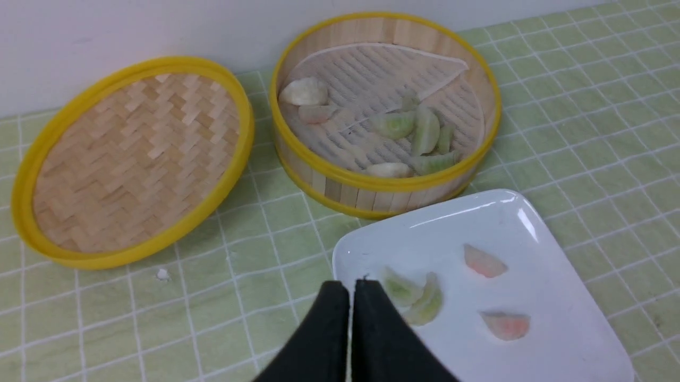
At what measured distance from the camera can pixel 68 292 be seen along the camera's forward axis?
46.6 cm

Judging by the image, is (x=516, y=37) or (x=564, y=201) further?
(x=516, y=37)

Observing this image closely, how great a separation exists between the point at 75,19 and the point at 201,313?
335mm

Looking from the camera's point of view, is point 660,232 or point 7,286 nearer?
point 7,286

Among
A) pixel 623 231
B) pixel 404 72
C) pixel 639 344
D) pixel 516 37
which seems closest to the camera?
pixel 639 344

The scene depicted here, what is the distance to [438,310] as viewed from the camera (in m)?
0.471

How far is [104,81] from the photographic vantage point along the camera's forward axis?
0.572 m

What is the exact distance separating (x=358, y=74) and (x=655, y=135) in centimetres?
39.3

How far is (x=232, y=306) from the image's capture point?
464mm

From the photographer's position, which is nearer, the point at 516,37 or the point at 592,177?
the point at 592,177

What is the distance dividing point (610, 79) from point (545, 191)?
0.770 ft

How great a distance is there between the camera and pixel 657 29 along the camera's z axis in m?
0.742

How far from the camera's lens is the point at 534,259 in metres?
0.511

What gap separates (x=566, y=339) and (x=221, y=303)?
0.335 metres

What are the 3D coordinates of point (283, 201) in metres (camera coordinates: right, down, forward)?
(-0.065, 0.006, 0.535)

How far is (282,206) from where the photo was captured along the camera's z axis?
20.93 inches

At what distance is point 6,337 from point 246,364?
0.220 m

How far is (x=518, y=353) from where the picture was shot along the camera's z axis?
1.502 feet

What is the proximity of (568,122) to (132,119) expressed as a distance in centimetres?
54.2

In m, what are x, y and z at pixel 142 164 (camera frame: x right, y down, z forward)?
(-0.220, -0.036, 0.529)

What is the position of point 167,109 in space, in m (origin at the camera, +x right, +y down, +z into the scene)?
(-0.202, -0.102, 0.556)

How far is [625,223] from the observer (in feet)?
1.800

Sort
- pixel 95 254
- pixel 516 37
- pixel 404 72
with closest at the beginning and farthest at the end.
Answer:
pixel 95 254, pixel 404 72, pixel 516 37
